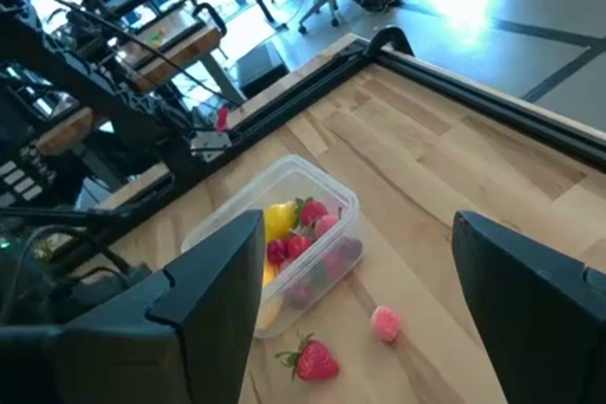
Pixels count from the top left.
(1) To put the red strawberry at pixel (276, 251) where the pink fruit at pixel (383, 320) is, should it go right or left in the photo?
Solution: Right
(2) Does the red strawberry at pixel (276, 251) need to move down or up in the image so that it reaches the pink fruit at pixel (383, 320)?
Solution: Down
